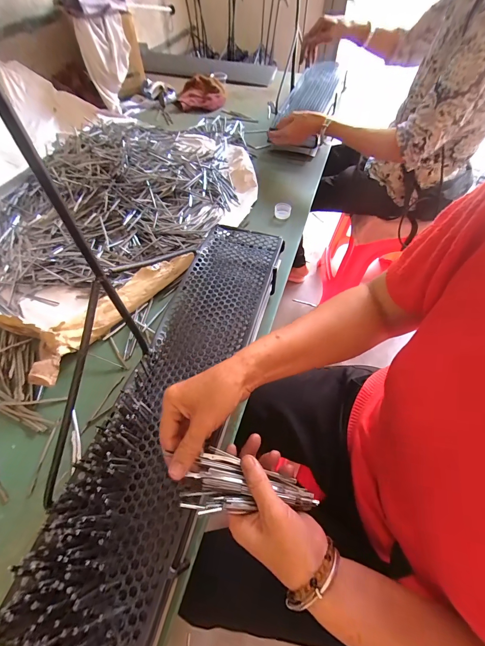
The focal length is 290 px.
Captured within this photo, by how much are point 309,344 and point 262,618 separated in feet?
1.33

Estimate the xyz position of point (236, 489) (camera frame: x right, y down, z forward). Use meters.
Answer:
(-0.005, 0.169, 0.306)

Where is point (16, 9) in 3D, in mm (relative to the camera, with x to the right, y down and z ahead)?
(-771, -1073, 985)

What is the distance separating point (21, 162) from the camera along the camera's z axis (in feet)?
2.75

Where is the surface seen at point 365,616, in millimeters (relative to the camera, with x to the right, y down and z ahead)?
(100, 237, 245)

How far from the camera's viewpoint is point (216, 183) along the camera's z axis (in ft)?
2.59

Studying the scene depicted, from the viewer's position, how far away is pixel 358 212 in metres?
0.95

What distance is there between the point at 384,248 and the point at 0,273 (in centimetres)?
107.8

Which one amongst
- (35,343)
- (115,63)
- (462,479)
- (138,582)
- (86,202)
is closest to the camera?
(462,479)

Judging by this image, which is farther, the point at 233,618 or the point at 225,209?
the point at 225,209

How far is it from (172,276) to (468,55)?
715 millimetres

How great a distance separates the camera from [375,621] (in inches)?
9.58

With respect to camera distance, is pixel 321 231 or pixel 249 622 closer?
pixel 249 622

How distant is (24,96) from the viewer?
3.211ft

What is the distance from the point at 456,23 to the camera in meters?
0.66

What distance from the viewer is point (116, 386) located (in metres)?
0.49

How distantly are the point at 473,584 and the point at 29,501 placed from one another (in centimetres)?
48.5

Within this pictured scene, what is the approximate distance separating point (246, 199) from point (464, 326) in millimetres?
649

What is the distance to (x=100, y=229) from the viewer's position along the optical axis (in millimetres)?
689

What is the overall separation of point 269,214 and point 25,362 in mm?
611

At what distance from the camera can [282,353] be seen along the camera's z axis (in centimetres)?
33.0

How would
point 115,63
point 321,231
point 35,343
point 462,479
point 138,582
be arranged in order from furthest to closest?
point 321,231 > point 115,63 > point 35,343 > point 138,582 > point 462,479

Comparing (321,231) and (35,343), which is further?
(321,231)
